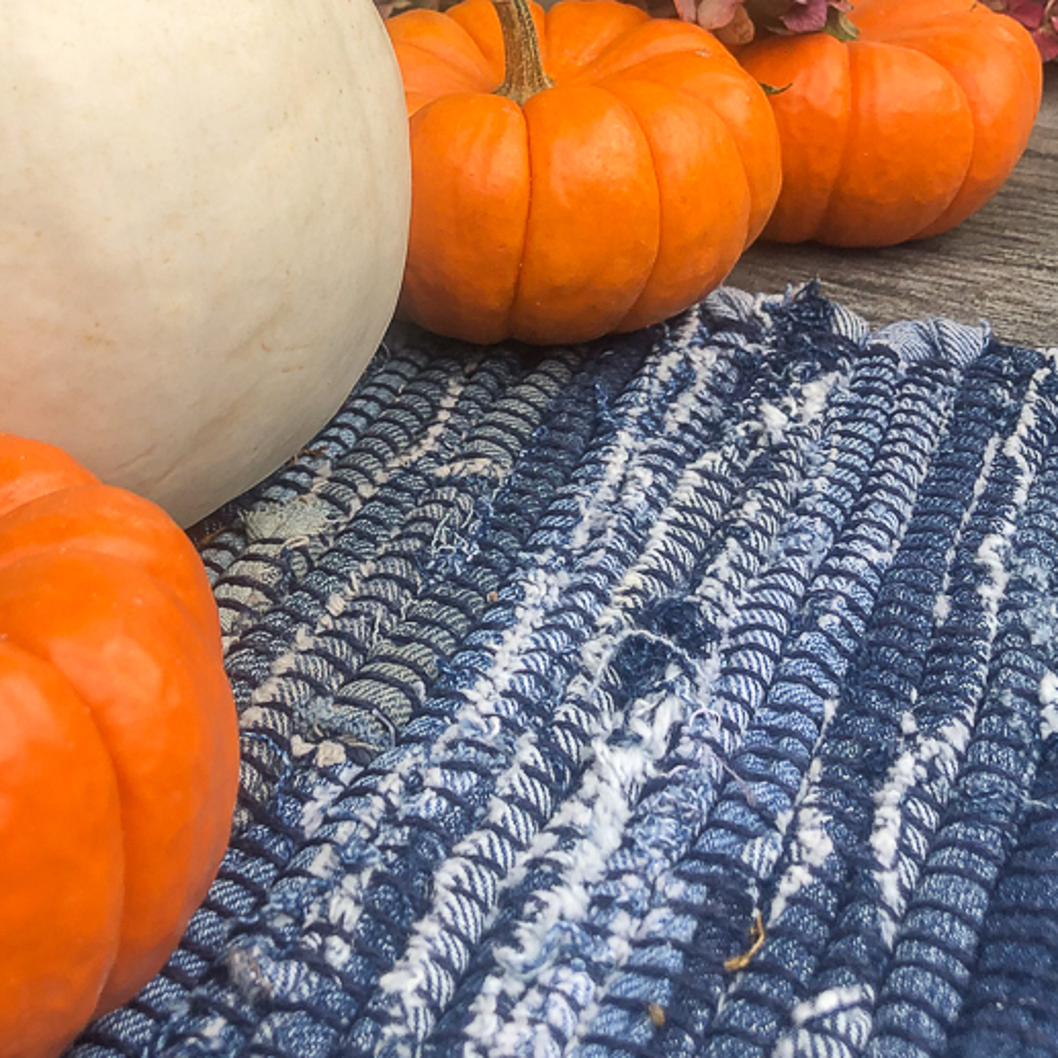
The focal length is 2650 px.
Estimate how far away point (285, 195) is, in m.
0.602
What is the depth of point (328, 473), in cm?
63.6
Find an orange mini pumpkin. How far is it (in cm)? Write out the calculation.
Pixel: (574, 164)
Edges: (412, 174), (780, 154)
Apparent size = √((780 - 412)² + (174 - 154)²) = 369 px
True size ≈ 9.3 cm
Distance = focal length × true size / apparent size = 2650 × 9.3 / 369 = 66.8 cm
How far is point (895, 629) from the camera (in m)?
0.603
